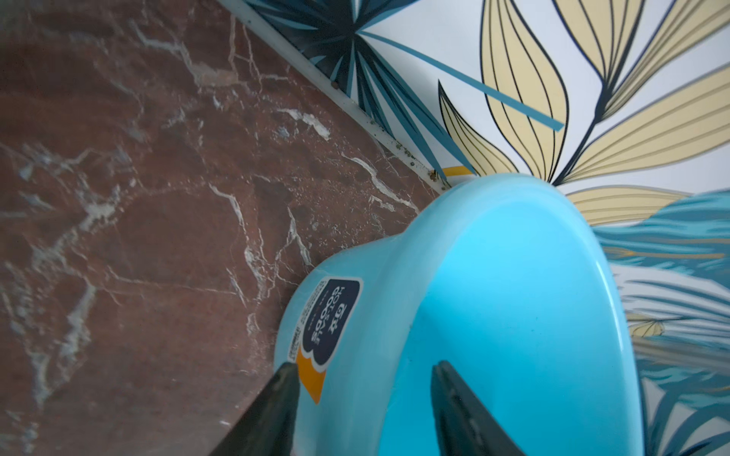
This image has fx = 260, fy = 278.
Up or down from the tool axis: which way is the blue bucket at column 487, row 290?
down
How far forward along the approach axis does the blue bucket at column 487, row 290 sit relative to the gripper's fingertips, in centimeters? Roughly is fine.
10 cm
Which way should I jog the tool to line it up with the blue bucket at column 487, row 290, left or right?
right
